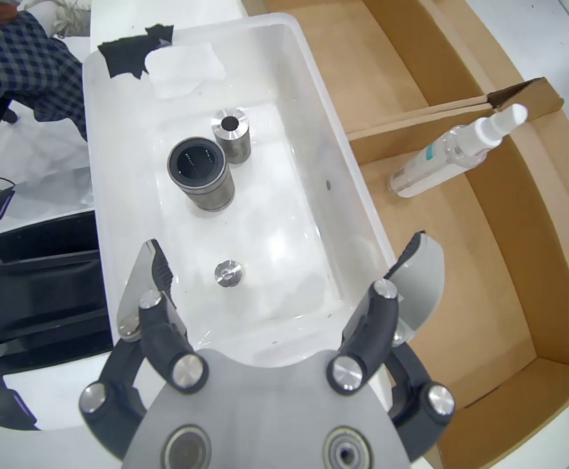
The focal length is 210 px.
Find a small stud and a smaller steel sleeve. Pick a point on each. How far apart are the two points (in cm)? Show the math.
Small stud: at (229, 274), depth ≈ 19.0 cm
Smaller steel sleeve: at (231, 137), depth ≈ 21.3 cm
Difference in the image plane ≈ 13.3 cm
Depth difference = 21.3 - 19.0 = 2.3 cm
Straight-line distance = √(difference in the image plane² + depth difference²) = √(13.3² + 2.3²) = 13.5 cm
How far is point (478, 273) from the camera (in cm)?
24.7
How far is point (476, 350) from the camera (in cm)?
22.9
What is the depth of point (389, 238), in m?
0.248
